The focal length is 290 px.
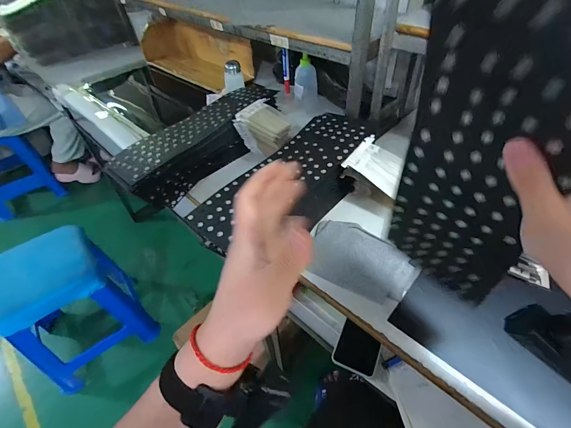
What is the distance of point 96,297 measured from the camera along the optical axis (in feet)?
3.304

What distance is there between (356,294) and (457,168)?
0.804 feet

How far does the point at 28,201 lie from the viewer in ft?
6.835

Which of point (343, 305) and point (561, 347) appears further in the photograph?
point (343, 305)

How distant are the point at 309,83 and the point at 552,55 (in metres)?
0.697

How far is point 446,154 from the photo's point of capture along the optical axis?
256 millimetres

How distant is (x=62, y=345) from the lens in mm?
1369

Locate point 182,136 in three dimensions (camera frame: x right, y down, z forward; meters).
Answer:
(-0.219, -0.165, 0.619)

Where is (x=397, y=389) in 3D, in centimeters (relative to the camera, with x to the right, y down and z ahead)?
(19.4, 30.3, 50.5)

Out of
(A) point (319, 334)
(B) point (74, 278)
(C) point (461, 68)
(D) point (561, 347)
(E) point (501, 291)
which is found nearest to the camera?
(C) point (461, 68)

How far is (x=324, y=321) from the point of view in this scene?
58.8cm

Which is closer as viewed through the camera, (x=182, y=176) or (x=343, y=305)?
(x=343, y=305)

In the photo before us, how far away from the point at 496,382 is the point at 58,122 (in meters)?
2.520

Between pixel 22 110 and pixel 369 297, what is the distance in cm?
226.4

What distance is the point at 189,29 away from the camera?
1157mm

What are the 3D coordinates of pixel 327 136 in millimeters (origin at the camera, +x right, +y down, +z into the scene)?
(82, -151, 571)

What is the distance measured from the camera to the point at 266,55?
3.567ft

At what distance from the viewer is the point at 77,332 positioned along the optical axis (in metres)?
1.414

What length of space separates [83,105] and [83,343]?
1.150 meters

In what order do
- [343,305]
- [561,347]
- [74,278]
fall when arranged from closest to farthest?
[561,347] → [343,305] → [74,278]

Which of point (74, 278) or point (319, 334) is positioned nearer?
point (319, 334)

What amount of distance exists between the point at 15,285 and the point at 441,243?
3.725 ft

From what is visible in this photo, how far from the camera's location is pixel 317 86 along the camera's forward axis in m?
0.807
